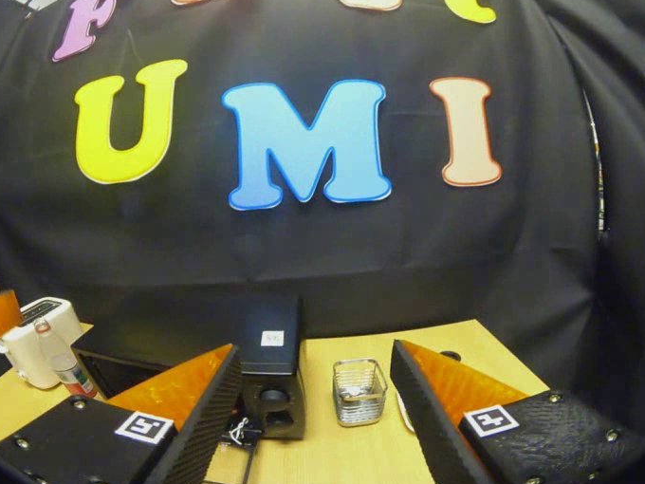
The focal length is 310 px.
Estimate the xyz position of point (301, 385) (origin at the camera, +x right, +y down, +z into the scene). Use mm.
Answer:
(-24, 203, 338)

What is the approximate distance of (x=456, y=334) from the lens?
24.28 inches

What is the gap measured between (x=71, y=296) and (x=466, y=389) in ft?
2.909

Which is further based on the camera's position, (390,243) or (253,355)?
(390,243)

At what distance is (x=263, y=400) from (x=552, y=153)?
80.4cm

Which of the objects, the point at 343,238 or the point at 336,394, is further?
the point at 343,238

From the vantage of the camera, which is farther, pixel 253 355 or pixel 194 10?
pixel 194 10

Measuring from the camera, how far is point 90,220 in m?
0.562

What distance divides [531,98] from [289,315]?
76.3 centimetres

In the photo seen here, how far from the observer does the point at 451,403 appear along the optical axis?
82 millimetres

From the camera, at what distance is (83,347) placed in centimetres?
30.5

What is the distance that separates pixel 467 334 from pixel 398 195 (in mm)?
393

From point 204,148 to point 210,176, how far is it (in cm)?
6.8

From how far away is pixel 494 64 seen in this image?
1.710 feet

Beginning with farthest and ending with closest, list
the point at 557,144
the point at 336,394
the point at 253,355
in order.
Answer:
the point at 557,144, the point at 336,394, the point at 253,355

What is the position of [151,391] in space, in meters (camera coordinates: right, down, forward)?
(-0.062, 0.064, 0.087)

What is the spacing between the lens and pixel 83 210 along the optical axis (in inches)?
21.82

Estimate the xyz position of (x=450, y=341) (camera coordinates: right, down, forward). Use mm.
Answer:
(281, 250, 595)

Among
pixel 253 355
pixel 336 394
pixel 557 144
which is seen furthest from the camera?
pixel 557 144

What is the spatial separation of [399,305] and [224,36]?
0.777 m

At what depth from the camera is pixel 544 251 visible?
1.973ft

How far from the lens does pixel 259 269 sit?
24.09 inches

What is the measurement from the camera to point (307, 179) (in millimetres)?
571
